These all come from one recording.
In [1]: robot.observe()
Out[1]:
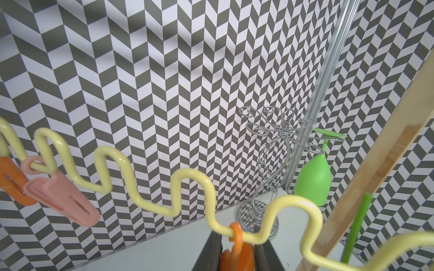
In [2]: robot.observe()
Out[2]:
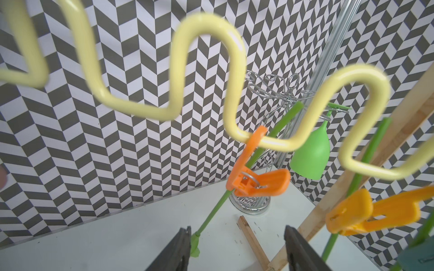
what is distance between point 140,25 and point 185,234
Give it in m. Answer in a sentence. In the real scene, point 140,25 and point 185,234 are separated by 0.289 m, point to point.
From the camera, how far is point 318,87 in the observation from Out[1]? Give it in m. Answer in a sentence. Point 318,87 in the observation from Out[1] has a depth from the camera of 0.511 m.
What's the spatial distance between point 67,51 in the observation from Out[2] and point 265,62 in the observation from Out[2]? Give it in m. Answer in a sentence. The vector from point 67,51 in the observation from Out[2] to point 265,62 in the observation from Out[2] has a length of 0.373 m.
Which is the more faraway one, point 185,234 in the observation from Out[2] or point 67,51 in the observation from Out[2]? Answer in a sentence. Out of point 185,234 in the observation from Out[2] and point 67,51 in the observation from Out[2], the one further from the camera is point 67,51 in the observation from Out[2].
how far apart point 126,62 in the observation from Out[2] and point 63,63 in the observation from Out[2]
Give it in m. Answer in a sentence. The distance from point 126,62 in the observation from Out[2] to point 63,63 in the observation from Out[2] is 0.076 m.
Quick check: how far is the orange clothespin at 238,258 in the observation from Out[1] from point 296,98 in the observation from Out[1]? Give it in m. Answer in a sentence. Between the orange clothespin at 238,258 in the observation from Out[1] and point 296,98 in the observation from Out[1], the distance is 0.514 m.
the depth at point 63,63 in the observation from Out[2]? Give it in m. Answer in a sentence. The range from the camera to point 63,63 in the observation from Out[2] is 0.215 m.
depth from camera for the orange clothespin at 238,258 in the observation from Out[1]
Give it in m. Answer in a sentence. The range from the camera to the orange clothespin at 238,258 in the observation from Out[1] is 0.073 m.
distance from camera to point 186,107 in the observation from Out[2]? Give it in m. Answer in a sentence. Point 186,107 in the observation from Out[2] is at a depth of 0.349 m.
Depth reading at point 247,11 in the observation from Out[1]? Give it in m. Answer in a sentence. Point 247,11 in the observation from Out[1] lies at roughly 0.307 m from the camera.
